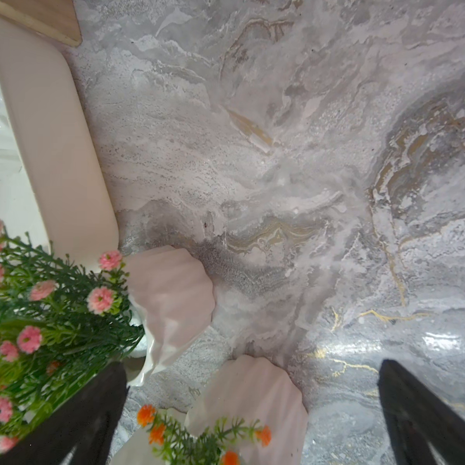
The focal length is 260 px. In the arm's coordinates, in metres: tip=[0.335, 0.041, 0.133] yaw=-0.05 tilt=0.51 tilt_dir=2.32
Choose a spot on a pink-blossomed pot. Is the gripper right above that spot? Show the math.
Pink-blossomed pot: pixel (169, 285)
Where the gripper would land: (308, 279)
Offset right in the image ≈ -0.096 m
Offset up in the image ≈ -0.002 m
Image right, in the arm's axes = (cos(yaw), sin(yaw)) = (cos(-0.05), sin(-0.05)) = (0.999, -0.050)
Image up, in the arm's axes = (-sin(yaw), cos(yaw)) = (0.050, 0.999)
Move = offset right × image right + offset up × image up = -0.096 × (0.999, -0.050) + (-0.002) × (0.050, 0.999) = (-0.096, 0.003) m
Goal = tip + move = (0.335, 0.041) + (-0.096, 0.003) = (0.239, 0.044) m
Distance to move = √((-0.096)² + 0.003²) = 0.096 m
Lined up (within 0.02 m)? 0.096 ≥ 0.02, so no
